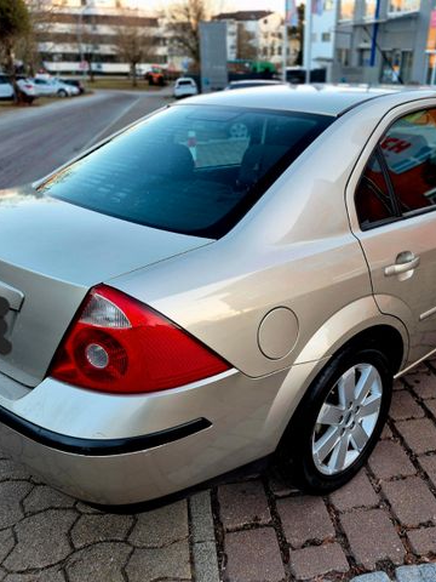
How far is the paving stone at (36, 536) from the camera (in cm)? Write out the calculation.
Edge pixels: (8, 566), (74, 517)
Actual size ≈ 32.7 cm
Size in the image = √((74 - 8)² + (566 - 517)²) = 82 px
Focal length ≈ 550 px
Distance = focal length · actual size / size in the image = 550 · 32.7 / 82 = 219.3 cm
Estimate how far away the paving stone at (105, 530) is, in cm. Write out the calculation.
Edge pixels: (70, 533), (132, 523)
Actual size ≈ 25.6 cm
Size in the image = √((132 - 70)² + (533 - 523)²) = 63 px
Distance = focal length · actual size / size in the image = 550 · 25.6 / 63 = 223.5 cm
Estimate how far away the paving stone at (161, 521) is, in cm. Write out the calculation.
Edge pixels: (129, 536), (187, 518)
Actual size ≈ 25.0 cm
Size in the image = √((187 - 129)² + (536 - 518)²) = 61 px
Distance = focal length · actual size / size in the image = 550 · 25.0 / 61 = 225.4 cm
